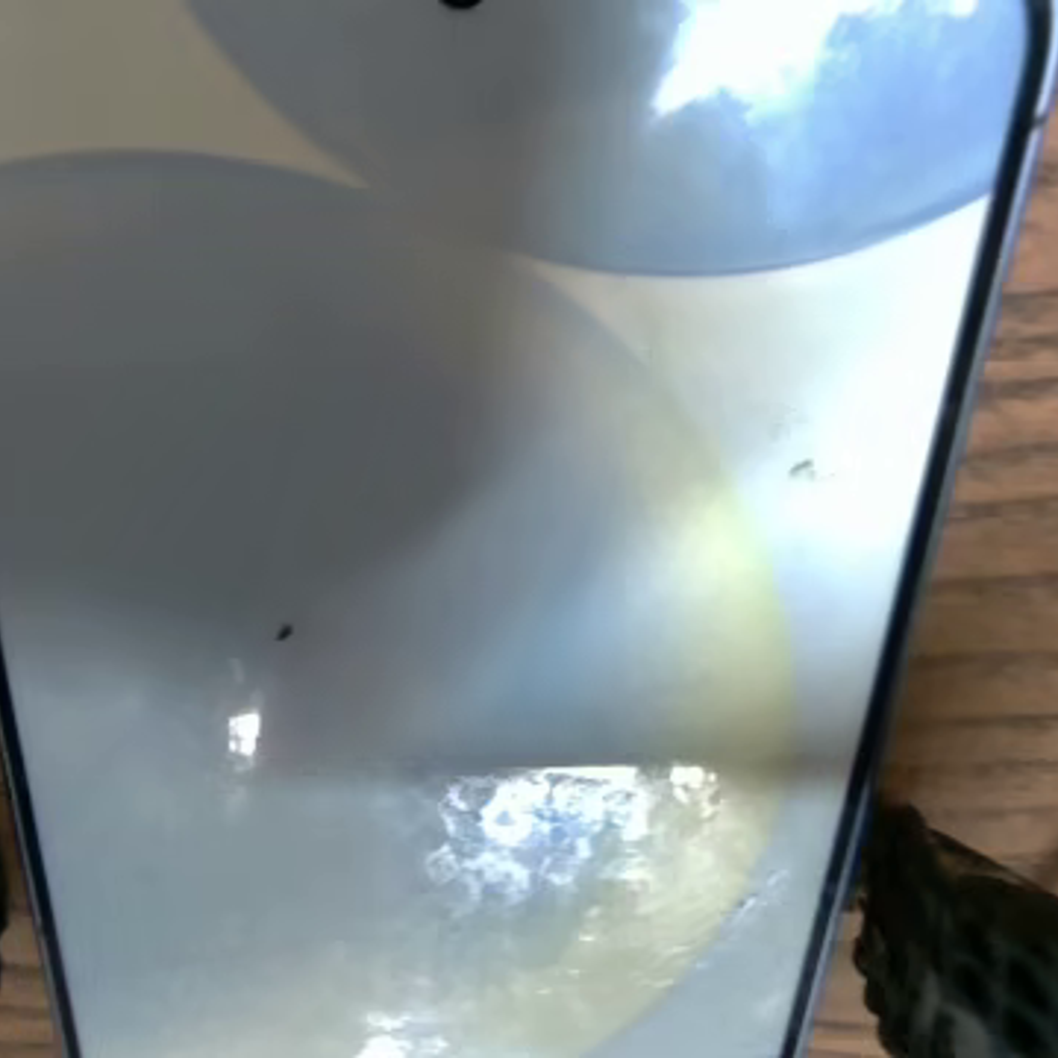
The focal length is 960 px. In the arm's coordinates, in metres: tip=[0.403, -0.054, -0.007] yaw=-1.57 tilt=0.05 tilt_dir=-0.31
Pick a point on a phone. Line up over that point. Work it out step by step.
Phone: at (454, 304)
Spot straight below the gripper: (430, 868)
Error right in the picture ~ 0.001 m
Error up in the picture ~ 0.057 m
Picture right, in the arm's axes = (cos(yaw), sin(yaw)) = (cos(-1.57), sin(-1.57)) = (0.001, -1.000)
Picture up, in the arm's axes = (-sin(yaw), cos(yaw)) = (1.000, 0.001)
Move = error right * picture right + error up * picture up = 0.001 * (0.001, -1.000) + 0.057 * (1.000, 0.001) = (0.057, -0.001) m
Goal = tip + move = (0.403, -0.054) + (0.057, -0.001) = (0.460, -0.055) m
Distance to move = sqrt(0.057**2 + (-0.001)**2) = 0.057 m
Lined up already (within 0.02 m)? 0.057 >= 0.02, so no
